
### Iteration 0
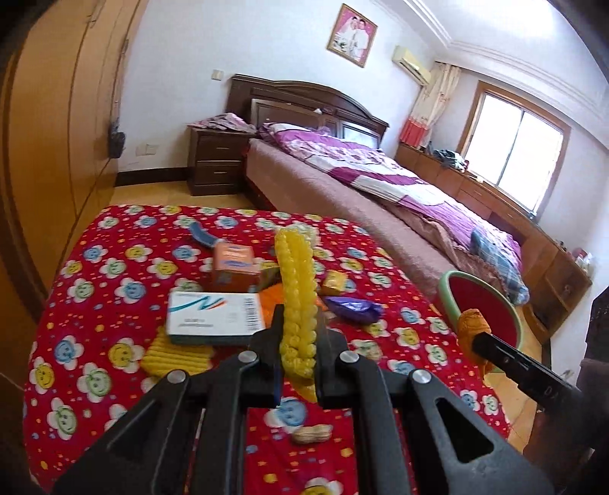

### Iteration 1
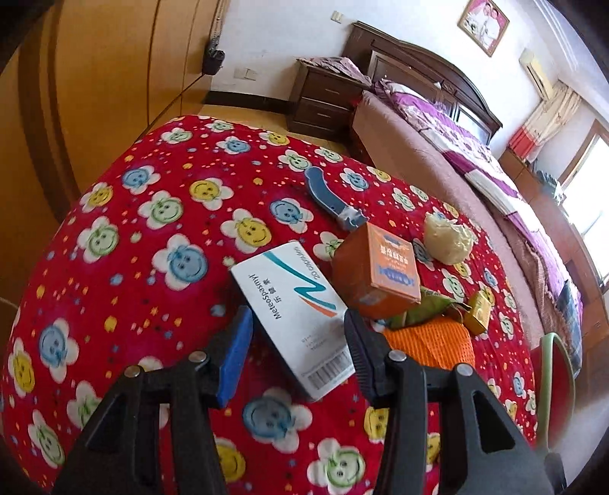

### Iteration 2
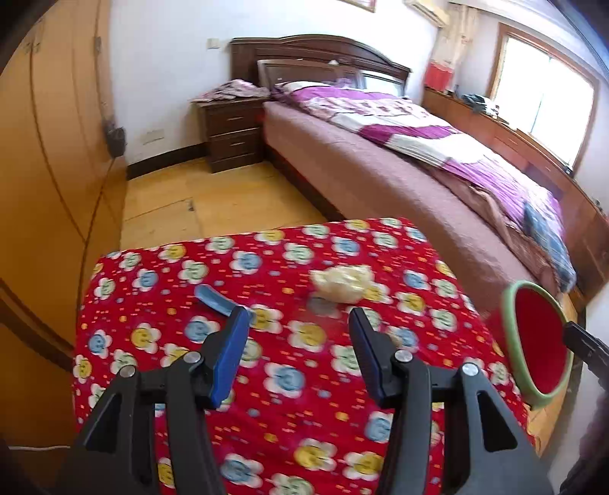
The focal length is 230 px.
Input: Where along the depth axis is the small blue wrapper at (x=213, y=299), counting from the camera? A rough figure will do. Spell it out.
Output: twenty-five centimetres
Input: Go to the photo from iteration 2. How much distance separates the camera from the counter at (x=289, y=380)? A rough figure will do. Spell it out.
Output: twenty-one centimetres
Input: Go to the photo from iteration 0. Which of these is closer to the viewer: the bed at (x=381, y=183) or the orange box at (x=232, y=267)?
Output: the orange box
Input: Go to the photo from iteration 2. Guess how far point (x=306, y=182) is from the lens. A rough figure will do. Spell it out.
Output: one hundred twenty-nine centimetres
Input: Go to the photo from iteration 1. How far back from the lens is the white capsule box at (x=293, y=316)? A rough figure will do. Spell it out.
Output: twelve centimetres
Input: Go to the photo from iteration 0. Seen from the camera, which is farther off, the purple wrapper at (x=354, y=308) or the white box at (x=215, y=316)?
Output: the purple wrapper
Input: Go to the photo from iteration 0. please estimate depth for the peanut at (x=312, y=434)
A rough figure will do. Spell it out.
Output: fifteen centimetres
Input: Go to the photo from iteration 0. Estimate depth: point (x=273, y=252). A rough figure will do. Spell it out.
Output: thirty-six centimetres
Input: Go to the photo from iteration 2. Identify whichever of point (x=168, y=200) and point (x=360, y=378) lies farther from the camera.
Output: point (x=168, y=200)
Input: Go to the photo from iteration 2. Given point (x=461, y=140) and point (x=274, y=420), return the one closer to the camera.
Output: point (x=274, y=420)
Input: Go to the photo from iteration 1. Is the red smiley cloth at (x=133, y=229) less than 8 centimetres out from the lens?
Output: no
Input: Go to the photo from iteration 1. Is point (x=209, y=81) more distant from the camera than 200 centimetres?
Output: no
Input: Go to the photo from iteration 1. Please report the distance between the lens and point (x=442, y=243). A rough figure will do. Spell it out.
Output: twenty-one centimetres
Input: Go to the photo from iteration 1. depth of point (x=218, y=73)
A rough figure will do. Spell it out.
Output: one hundred twenty-nine centimetres
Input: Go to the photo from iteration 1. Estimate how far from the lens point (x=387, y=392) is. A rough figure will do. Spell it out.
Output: six centimetres
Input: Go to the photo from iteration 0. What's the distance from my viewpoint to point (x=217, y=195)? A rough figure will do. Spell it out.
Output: one hundred seventy-one centimetres
